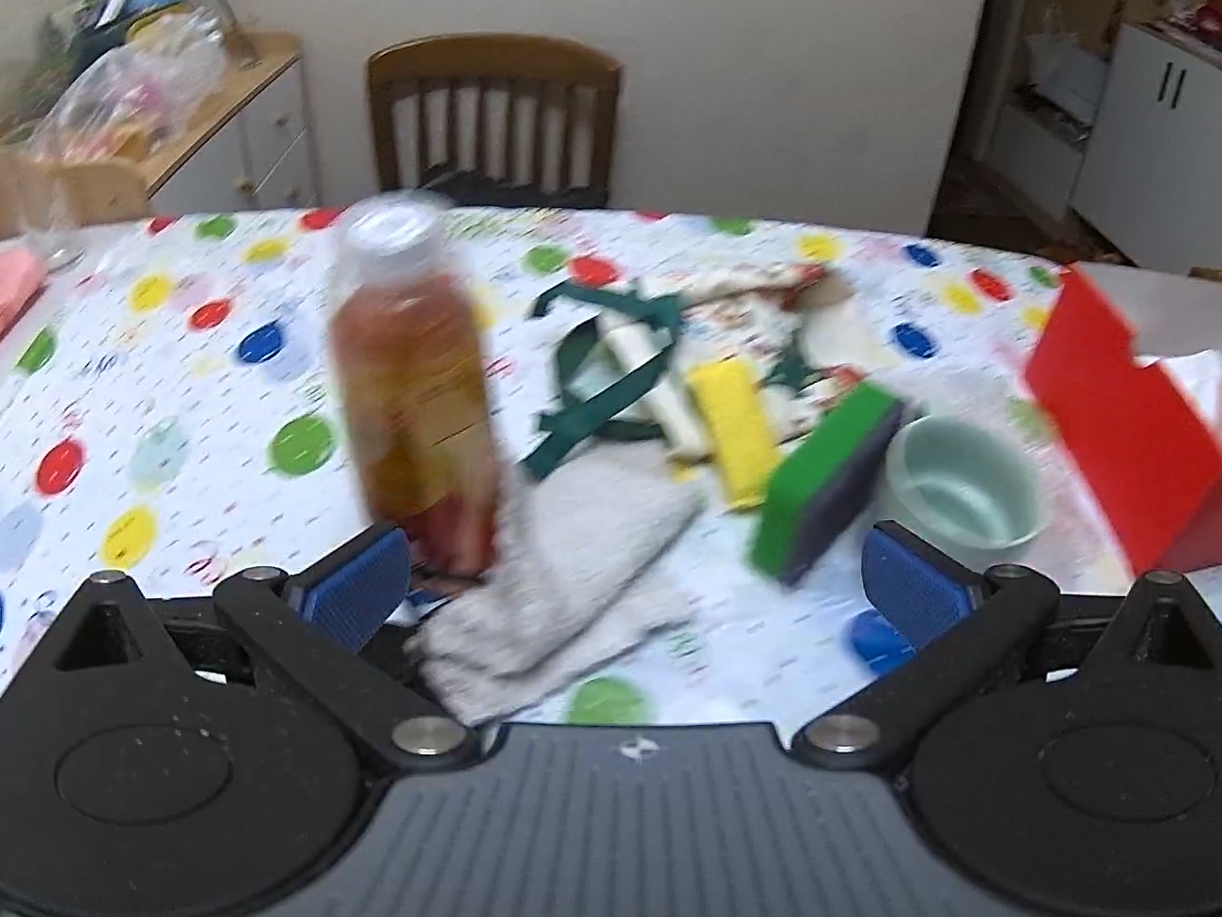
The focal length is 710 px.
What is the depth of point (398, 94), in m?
1.15
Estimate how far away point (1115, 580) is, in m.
0.35
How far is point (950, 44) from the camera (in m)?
1.21
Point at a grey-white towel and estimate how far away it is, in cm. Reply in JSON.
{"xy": [565, 571], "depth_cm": 31.4}
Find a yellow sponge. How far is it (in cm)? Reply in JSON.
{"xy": [734, 428], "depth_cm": 39.8}
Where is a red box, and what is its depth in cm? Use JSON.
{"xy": [1134, 418], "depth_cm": 36.9}
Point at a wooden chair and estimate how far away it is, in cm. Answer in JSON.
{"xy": [494, 118], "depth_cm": 120.3}
